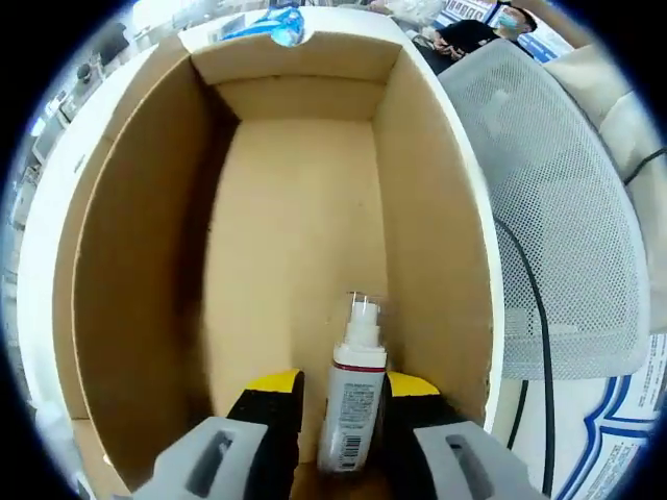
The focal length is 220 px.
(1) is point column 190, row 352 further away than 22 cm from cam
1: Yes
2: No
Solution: 2
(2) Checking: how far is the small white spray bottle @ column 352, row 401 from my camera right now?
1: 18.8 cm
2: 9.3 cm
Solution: 2
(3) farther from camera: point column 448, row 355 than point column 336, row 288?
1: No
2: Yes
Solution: 1
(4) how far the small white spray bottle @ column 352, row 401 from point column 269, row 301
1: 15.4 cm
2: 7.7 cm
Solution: 2
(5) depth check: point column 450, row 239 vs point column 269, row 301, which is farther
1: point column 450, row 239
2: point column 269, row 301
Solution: 2
